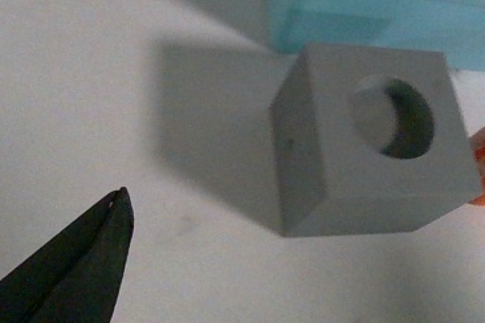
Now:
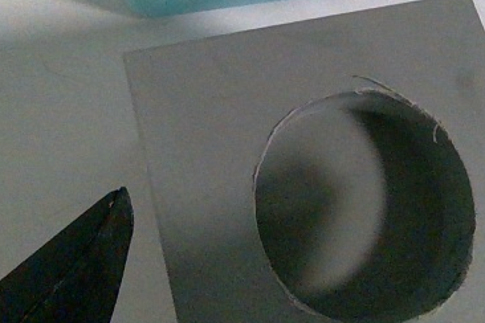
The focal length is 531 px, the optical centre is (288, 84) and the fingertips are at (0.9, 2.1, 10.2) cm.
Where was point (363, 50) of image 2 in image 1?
[397, 63]
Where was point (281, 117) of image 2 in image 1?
[362, 77]
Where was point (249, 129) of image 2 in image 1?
[350, 77]
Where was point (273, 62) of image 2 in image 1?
[361, 59]
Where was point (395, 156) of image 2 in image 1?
[401, 112]
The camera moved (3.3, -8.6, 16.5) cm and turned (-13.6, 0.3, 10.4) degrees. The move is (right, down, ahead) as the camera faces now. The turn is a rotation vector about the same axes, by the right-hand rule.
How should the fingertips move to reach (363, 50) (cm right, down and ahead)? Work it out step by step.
Match in image 1: (397, 63)
Lens distortion: small
With the camera's turn undone = (397, 63) rotated by (13.6, -0.3, -10.4) degrees = (381, -86)
Disparity in y = -86 - 50 = -136 px
Pixels from centre = -86 - 84 = -170 px
Depth = (focal length · move down - pixels from centre · move ahead) / disparity = (531 · (-8.6) - (-170) · 16.5) / (-136) = (-4566.6 - (-2805)) / (-136) = -1761.6 / (-136) = 13.0 cm
Right of the camera = (x - centre x) · depth / focal length = (363 - 288) · 13.0 / 531 = 1.8 cm
Down from the camera = (y - centre y) · depth / focal length = (50 - 84) · 13.0 / 531 = -0.8 cm
Offset = (right, down, depth) - fingertips = (1.8, -0.8, 13.0) - (0.9, 2.1, 10.2) = (0.9, -2.9, 2.8) cm
Would the fingertips close on that exact spot? no
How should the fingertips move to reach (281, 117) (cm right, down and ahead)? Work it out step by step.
Match in image 1: (362, 77)
Lens distortion: small
With the camera's turn undone = (362, 77) rotated by (13.6, -0.3, -10.4) degrees = (347, -65)
Disparity in y = -65 - 117 = -182 px
Pixels from centre = -65 - 84 = -149 px
Depth = (focal length · move down - pixels from centre · move ahead) / disparity = (531 · (-8.6) - (-149) · 16.5) / (-182) = (-4566.6 - (-2458.5)) / (-182) = -2108.1 / (-182) = 11.6 cm
Right of the camera = (x - centre x) · depth / focal length = (281 - 288) · 11.6 / 531 = -0.2 cm
Down from the camera = (y - centre y) · depth / focal length = (117 - 84) · 11.6 / 531 = 0.7 cm
Offset = (right, down, depth) - fingertips = (-0.2, 0.7, 11.6) - (0.9, 2.1, 10.2) = (-1.1, -1.4, 1.4) cm
Would the fingertips close on that exact spot? no
